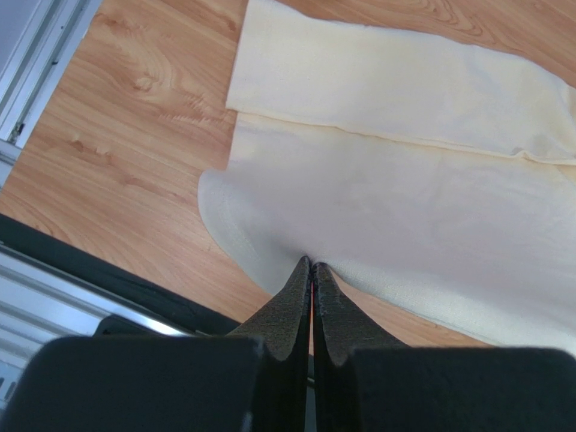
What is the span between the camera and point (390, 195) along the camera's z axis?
1.284ft

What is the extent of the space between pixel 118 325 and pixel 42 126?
198mm

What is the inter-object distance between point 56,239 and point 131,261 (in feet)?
0.24

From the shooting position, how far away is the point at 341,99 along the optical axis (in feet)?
1.29

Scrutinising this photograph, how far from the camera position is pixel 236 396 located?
1.24 inches

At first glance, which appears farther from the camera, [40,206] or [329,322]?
[40,206]

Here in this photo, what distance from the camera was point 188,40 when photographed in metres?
0.38

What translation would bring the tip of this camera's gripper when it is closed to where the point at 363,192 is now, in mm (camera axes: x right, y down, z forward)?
(68, -44, 242)

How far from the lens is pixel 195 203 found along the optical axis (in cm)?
38.6

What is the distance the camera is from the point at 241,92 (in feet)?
1.27

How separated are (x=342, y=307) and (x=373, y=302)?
0.32 m

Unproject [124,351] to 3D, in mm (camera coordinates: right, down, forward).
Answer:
(-14, 12, 34)

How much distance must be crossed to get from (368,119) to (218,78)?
0.15 meters

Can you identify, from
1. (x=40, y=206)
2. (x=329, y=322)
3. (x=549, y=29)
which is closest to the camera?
(x=329, y=322)

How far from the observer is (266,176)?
15.12 inches

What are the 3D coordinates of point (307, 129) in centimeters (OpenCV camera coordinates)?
(2.0, -8.6, 39.2)

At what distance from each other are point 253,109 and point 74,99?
0.17m

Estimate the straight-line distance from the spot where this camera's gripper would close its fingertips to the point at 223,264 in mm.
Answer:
250

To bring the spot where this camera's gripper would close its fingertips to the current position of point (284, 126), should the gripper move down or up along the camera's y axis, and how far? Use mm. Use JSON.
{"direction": "up", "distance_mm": 109}

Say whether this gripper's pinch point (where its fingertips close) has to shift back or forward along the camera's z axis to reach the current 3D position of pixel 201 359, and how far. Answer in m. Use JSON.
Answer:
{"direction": "back", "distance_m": 0.116}

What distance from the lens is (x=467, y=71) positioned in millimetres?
402

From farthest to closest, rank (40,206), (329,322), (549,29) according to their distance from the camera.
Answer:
(549,29), (40,206), (329,322)

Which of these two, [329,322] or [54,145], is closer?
[329,322]

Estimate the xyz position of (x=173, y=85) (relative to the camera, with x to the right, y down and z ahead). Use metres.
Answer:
(-0.109, -0.126, 0.383)

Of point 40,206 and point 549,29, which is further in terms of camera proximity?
point 549,29

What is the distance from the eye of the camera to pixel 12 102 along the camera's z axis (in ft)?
1.31

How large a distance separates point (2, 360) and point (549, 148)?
0.58 m
